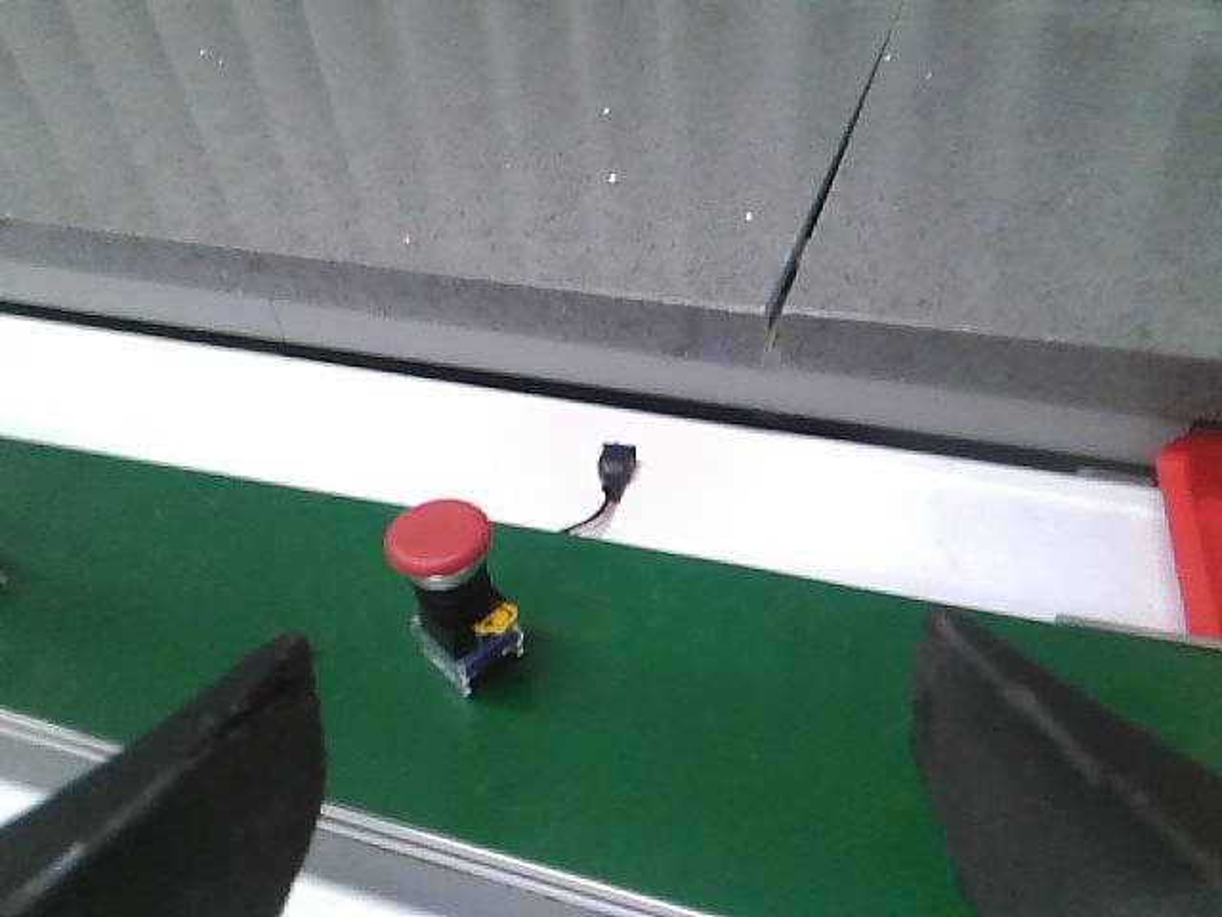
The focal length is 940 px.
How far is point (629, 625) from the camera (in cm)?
38.6
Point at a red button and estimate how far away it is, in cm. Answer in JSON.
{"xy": [434, 539], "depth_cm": 32.0}
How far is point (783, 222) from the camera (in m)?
0.589
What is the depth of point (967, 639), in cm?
10.2
